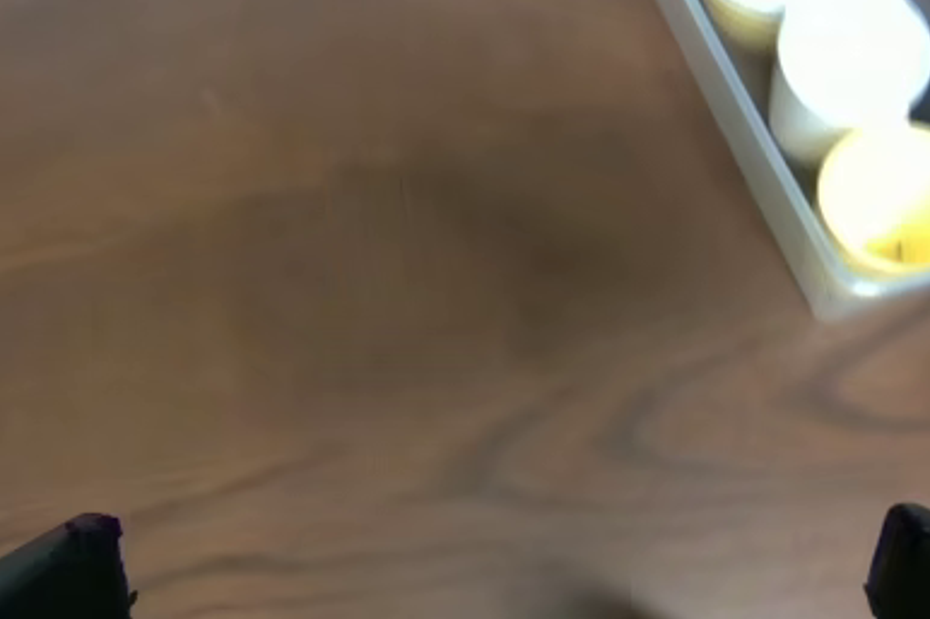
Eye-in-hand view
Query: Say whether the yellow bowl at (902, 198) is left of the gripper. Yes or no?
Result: no
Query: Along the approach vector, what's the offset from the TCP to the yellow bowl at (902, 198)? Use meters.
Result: 0.310 m
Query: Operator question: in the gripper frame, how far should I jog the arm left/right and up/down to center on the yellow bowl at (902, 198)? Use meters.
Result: 0.218 m right; 0.070 m down
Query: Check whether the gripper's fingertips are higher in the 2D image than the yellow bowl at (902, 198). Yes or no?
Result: no
